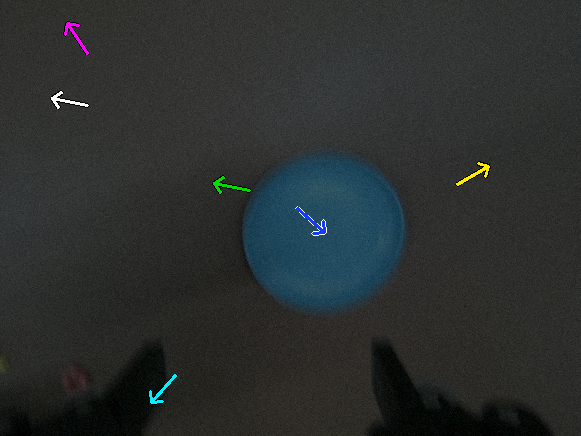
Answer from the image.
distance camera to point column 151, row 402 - 13 centimeters
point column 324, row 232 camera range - 45 centimeters
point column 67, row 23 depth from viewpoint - 38 centimeters
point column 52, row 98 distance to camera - 40 centimeters
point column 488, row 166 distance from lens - 44 centimeters
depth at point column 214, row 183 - 43 centimeters
